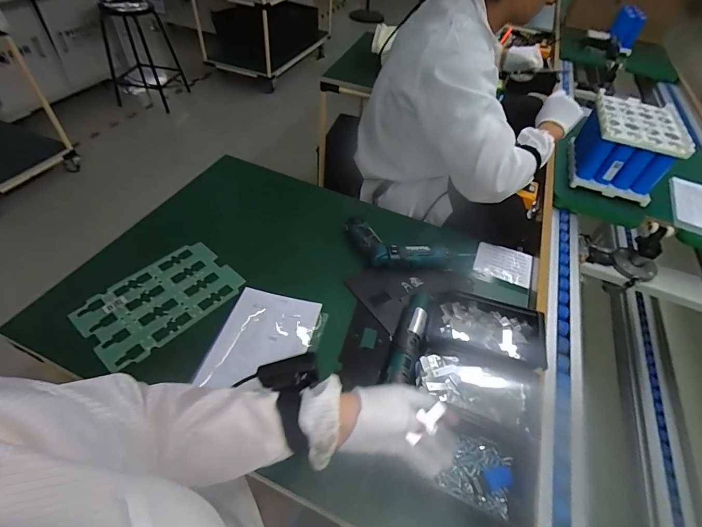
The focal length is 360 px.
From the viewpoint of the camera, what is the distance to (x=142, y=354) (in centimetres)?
56.5

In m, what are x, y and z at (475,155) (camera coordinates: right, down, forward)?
(0.252, -0.219, 0.728)

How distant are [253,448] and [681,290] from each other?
1073 millimetres

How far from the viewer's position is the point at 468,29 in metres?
0.711

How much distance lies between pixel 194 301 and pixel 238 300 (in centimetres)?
7.6

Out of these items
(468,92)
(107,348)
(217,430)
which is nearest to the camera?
(217,430)

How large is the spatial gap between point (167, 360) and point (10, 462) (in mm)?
367

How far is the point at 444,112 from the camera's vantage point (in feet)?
2.434

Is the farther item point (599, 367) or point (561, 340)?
point (599, 367)

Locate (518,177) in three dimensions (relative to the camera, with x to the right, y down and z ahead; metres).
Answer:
(0.333, -0.171, 0.716)

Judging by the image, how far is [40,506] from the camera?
20.9 cm

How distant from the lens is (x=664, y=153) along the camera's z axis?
76.7cm

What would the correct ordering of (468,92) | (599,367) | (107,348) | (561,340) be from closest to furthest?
(107,348) → (561,340) → (468,92) → (599,367)

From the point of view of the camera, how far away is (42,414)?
0.822 ft

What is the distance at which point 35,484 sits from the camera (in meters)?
0.214

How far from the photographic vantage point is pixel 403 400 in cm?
39.9

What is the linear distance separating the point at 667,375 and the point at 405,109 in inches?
42.26

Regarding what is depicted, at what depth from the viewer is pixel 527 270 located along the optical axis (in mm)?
753

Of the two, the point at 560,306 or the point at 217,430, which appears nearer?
the point at 217,430

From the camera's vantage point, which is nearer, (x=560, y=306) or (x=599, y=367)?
(x=560, y=306)

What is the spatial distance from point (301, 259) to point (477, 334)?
2.635 ft

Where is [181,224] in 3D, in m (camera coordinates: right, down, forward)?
(-0.579, -0.132, 1.222)

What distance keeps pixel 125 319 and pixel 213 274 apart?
162mm
